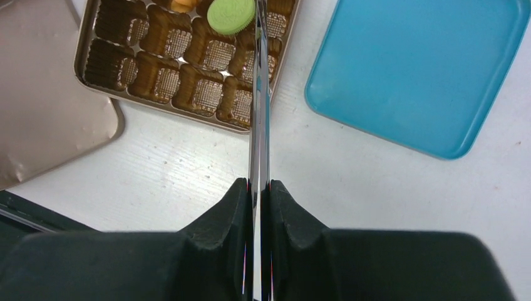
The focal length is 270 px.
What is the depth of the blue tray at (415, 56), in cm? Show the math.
Real size ≈ 19.1 cm
Opposite edges: (331, 22), (500, 85)
Size in pixels = sqrt((500 - 331)^2 + (85 - 22)^2) = 180 px
Distance from the camera = focal length * real size / size in pixels = 270 * 19.1 / 180 = 28.6 cm
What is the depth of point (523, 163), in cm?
29.2
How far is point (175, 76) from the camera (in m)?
0.285
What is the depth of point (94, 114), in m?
0.301
